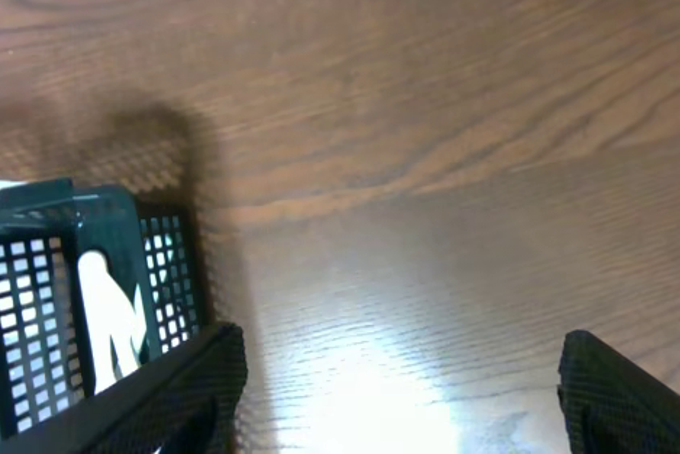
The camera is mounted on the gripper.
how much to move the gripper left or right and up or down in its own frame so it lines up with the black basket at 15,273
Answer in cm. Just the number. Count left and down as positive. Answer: (28.2, 12.5)
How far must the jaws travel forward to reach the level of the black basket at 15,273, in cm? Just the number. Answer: 21.0
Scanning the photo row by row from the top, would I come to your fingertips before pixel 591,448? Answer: yes
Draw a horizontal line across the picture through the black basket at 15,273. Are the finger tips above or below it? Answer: below
